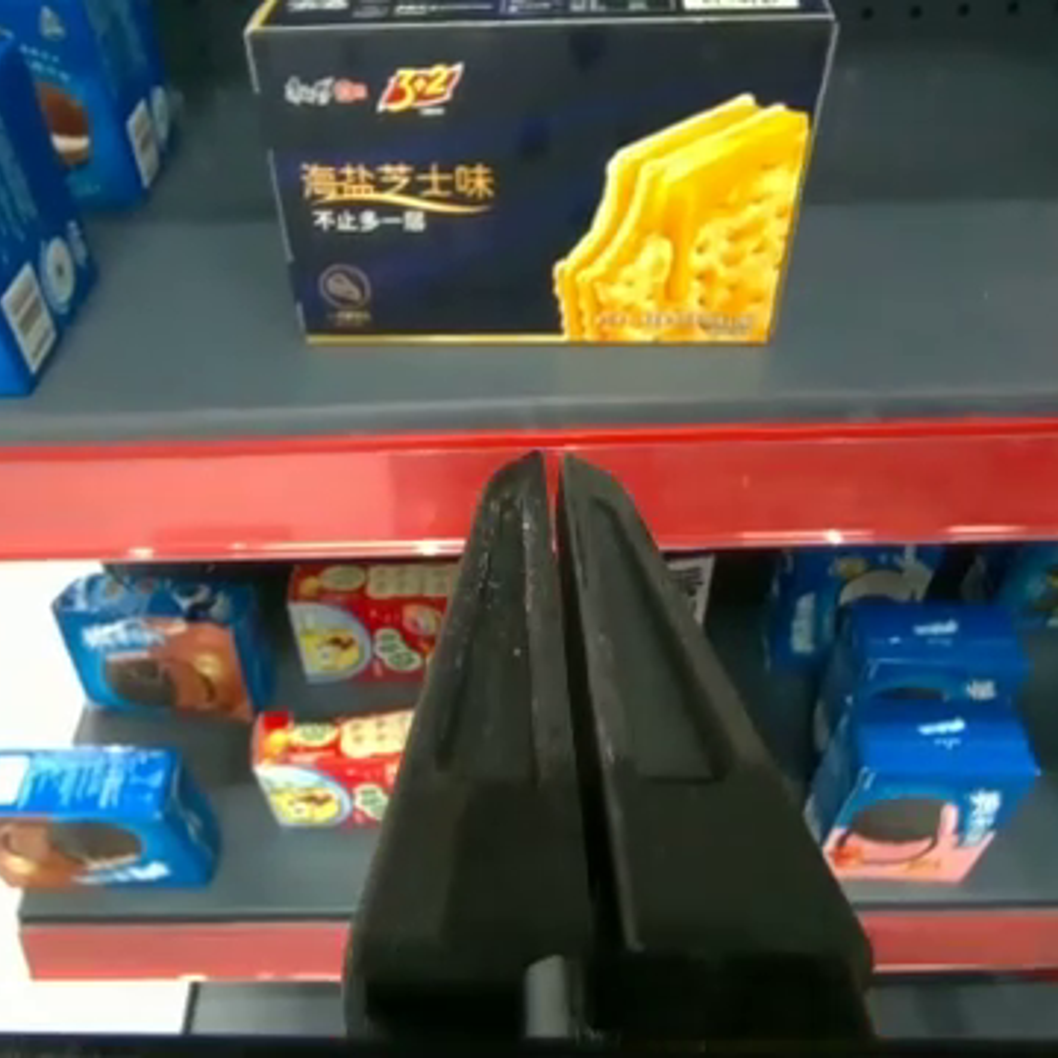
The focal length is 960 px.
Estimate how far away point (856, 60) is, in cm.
45.6
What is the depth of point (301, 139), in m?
0.205
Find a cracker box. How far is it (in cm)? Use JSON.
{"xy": [539, 151], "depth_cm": 20.9}
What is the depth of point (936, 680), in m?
0.568
